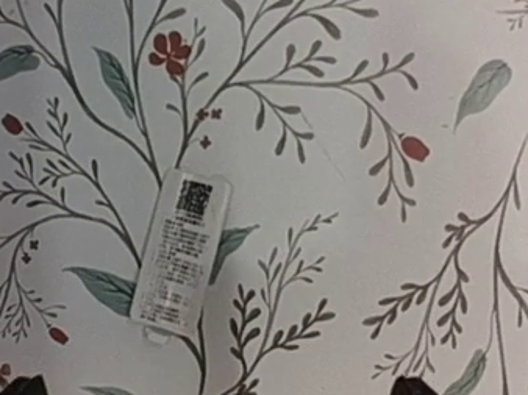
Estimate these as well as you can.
Prompt: What is the length of the small printed label at x=191, y=211 at its widest or tallest, whichever is longer, in cm?
Response: About 5 centimetres

Prompt: Estimate the small printed label at x=191, y=211's real width, not how big it looks in the image. Answer in cm.
Response: About 2 centimetres

